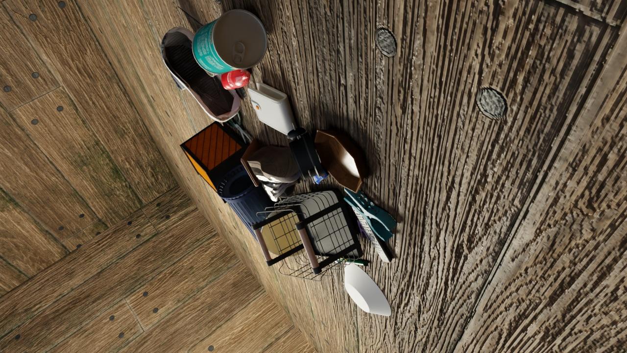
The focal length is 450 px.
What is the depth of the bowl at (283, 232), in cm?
122.7
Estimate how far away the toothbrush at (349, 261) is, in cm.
113.6
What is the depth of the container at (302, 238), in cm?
100.5
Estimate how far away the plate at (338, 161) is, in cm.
81.0
